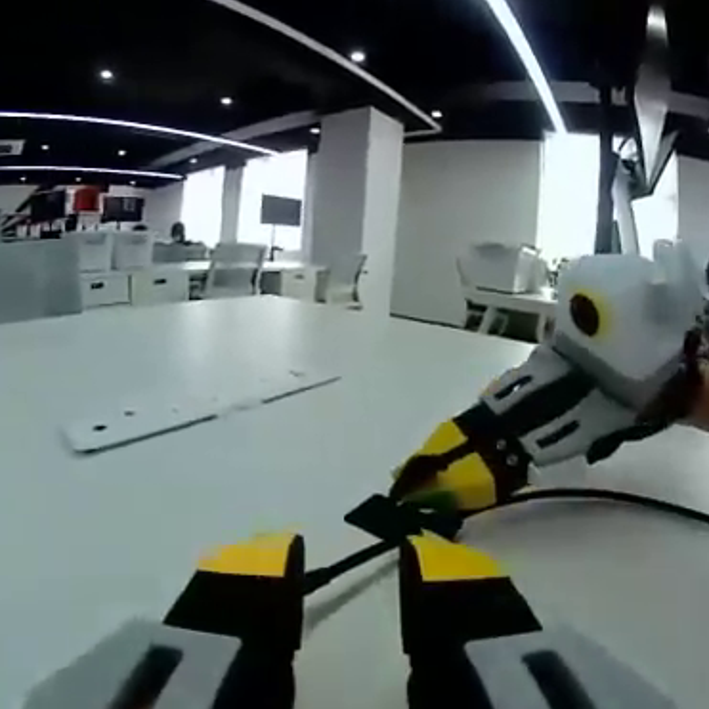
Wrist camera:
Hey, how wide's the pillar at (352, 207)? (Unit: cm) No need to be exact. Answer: 105
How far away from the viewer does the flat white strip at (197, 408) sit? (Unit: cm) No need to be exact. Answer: 34
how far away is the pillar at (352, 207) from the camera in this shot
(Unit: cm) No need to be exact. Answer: 421
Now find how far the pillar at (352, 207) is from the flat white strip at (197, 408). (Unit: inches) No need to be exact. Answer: 164
